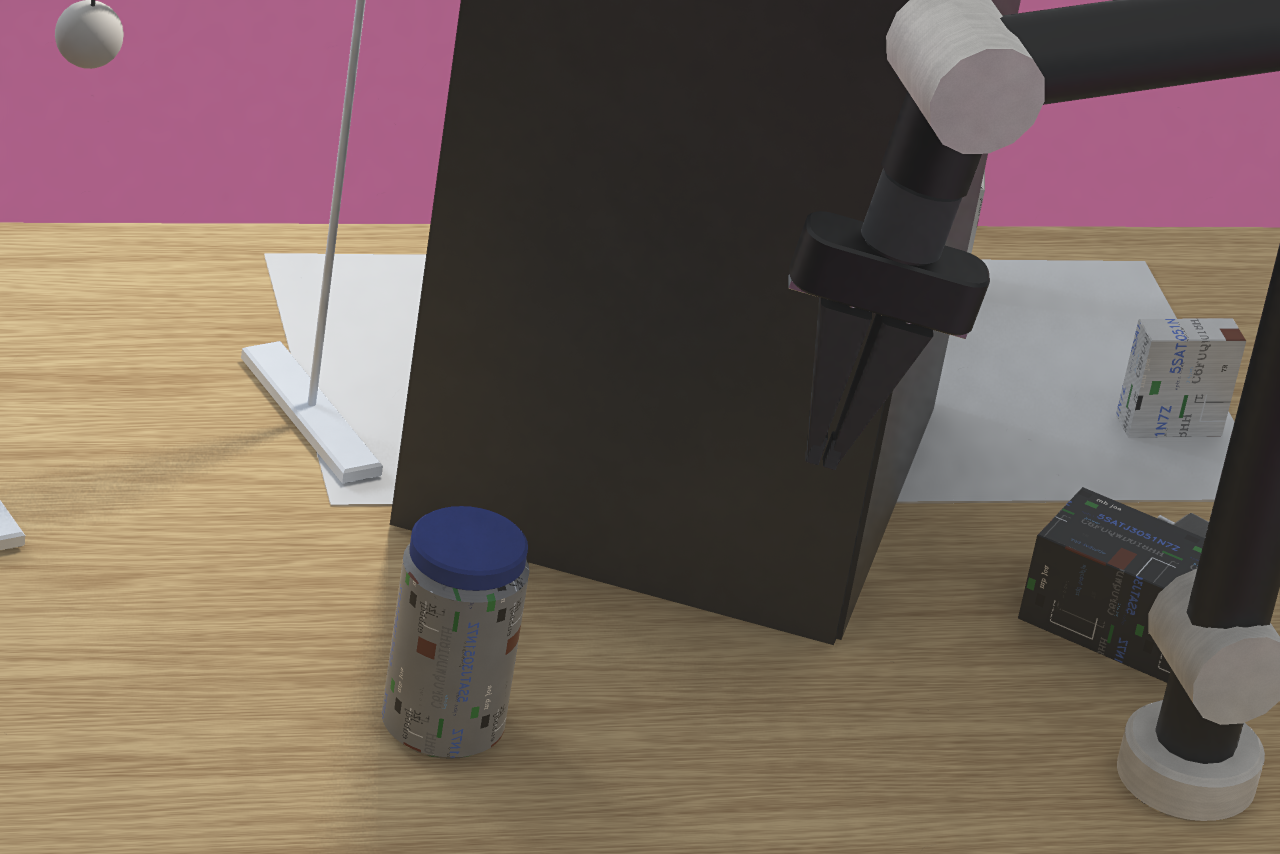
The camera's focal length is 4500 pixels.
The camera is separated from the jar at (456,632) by 2.74 m.
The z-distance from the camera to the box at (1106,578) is 2.97 m.
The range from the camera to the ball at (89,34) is 2.80 m.
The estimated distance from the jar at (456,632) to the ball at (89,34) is 0.44 m.
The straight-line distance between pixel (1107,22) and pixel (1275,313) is 0.25 m.
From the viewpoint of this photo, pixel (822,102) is 2.76 m away.
